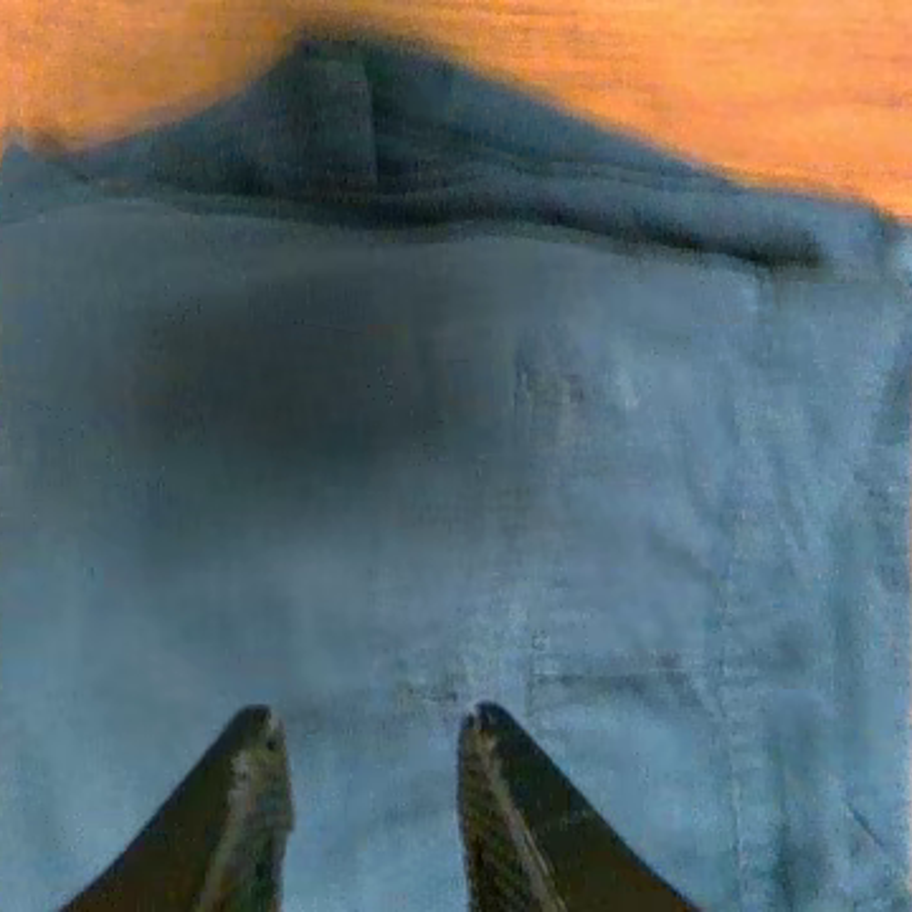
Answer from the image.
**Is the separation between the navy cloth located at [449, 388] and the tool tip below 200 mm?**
yes

